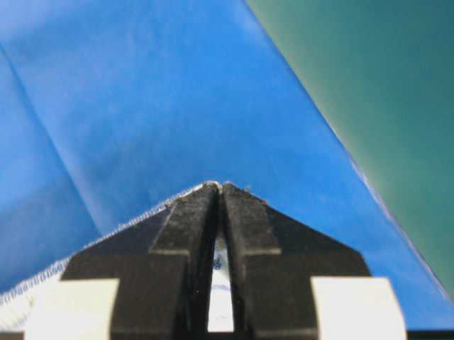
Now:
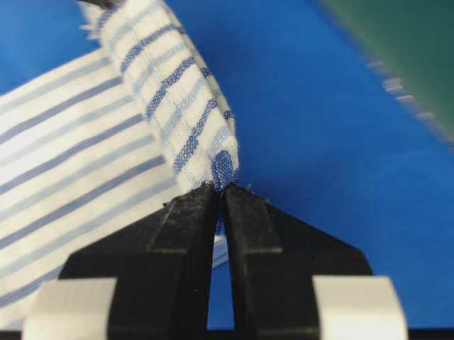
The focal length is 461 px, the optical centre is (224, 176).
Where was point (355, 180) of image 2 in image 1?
hidden
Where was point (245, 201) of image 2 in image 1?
on the gripper
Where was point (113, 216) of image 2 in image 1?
hidden
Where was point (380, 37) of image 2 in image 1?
[360, 146]
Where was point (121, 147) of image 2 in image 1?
hidden
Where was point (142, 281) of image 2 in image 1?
on the gripper
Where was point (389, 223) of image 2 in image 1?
hidden
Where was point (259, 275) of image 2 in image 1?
on the gripper
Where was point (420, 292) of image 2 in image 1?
out of view
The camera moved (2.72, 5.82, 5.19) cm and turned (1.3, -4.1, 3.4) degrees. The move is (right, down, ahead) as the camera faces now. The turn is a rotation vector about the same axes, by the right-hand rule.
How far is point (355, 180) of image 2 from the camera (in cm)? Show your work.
Same point in image 1: hidden, so can't triangulate
Estimated depth ≈ 22.7 cm
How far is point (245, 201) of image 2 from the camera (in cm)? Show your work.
Same point in image 1: it moves with the camera, so can't triangulate
Estimated depth ≈ 13.1 cm
